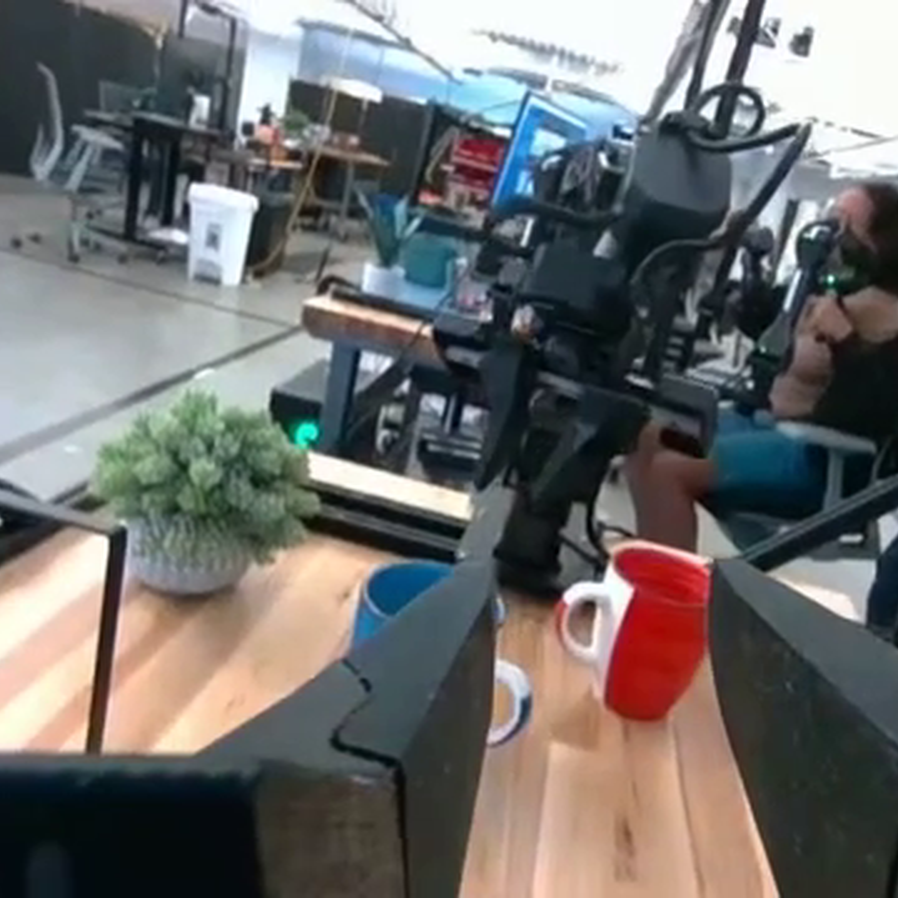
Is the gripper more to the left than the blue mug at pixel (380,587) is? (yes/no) no
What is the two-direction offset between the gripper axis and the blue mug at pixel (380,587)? left by 0.107 metres and down by 0.186 metres
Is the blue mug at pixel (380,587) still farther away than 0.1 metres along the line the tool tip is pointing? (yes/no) yes
